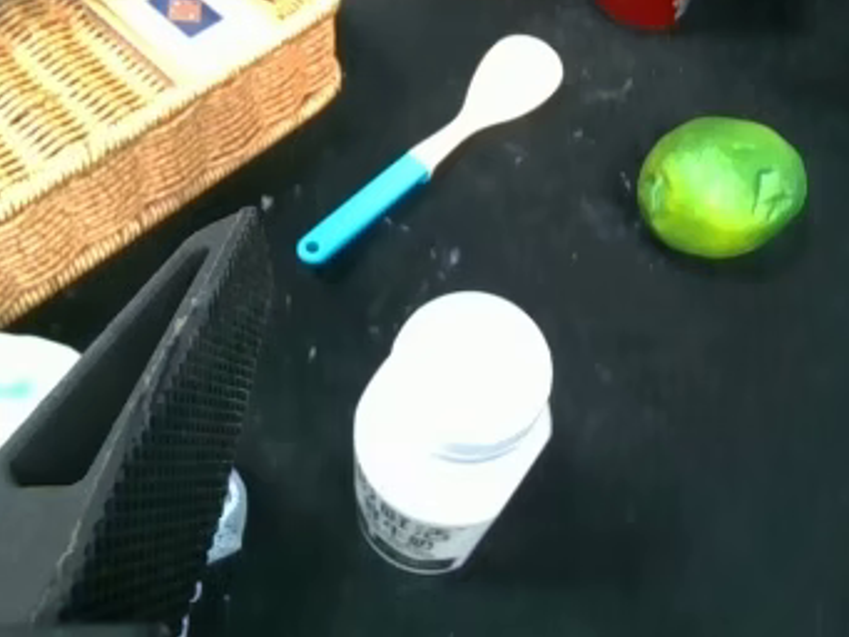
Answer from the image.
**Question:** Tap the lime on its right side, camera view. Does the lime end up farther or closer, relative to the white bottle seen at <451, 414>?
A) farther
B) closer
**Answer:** B) closer

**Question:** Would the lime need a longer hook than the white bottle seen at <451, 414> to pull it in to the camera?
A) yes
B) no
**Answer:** A) yes

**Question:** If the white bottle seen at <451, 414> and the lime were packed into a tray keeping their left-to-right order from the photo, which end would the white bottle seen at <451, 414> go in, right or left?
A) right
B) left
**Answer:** B) left

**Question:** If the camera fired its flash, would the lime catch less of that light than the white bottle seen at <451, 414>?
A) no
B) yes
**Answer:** B) yes

